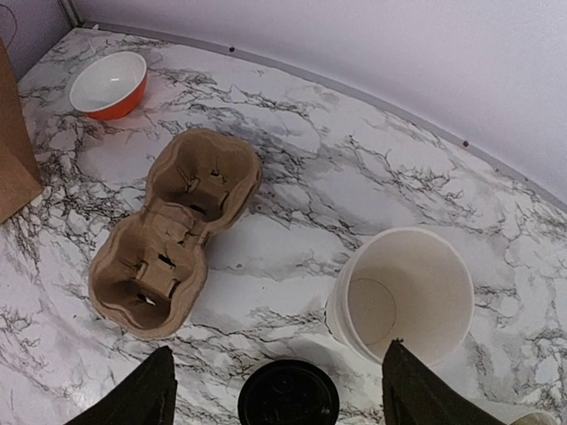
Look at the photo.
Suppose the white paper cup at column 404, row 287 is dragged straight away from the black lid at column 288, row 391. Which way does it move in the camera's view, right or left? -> right
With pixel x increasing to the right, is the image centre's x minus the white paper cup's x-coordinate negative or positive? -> negative
